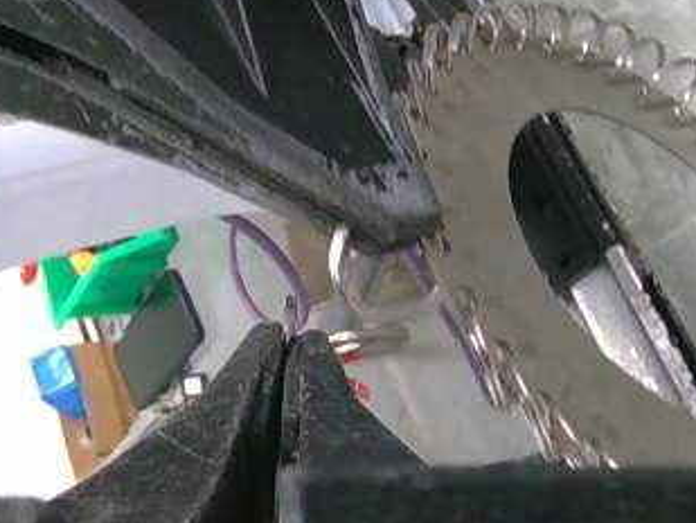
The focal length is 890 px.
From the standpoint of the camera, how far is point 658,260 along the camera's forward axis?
448 millimetres

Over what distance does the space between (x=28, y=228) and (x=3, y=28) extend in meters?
0.244

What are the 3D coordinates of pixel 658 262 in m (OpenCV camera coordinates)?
(0.156, 0.000, 0.448)

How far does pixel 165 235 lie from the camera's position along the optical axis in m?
0.816

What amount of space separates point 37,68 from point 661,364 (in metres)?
0.373

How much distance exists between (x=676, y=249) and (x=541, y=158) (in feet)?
0.295

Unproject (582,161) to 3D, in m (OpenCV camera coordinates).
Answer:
(0.127, -0.055, 0.482)

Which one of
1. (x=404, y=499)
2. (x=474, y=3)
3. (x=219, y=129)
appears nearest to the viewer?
(x=404, y=499)

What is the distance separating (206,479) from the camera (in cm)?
7.9

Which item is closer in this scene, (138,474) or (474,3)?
(138,474)

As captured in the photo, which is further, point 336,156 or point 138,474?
point 336,156

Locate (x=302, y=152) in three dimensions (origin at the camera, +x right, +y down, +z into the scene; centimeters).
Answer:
(-0.8, -1.9, 15.3)

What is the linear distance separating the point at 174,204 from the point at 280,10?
253mm

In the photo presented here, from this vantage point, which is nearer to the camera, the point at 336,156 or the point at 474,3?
the point at 336,156

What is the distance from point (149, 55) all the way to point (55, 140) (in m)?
0.254

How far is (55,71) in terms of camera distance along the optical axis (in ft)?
0.513

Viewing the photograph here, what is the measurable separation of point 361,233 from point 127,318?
2.657 ft

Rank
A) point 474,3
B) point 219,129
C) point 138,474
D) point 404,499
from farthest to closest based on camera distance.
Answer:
point 474,3 > point 219,129 > point 138,474 > point 404,499

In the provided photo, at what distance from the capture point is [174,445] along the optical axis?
91mm

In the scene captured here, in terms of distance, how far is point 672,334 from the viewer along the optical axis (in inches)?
17.50

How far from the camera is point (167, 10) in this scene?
15.9 centimetres

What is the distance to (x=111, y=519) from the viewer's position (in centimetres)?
7.0

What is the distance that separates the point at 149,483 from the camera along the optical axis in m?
0.079
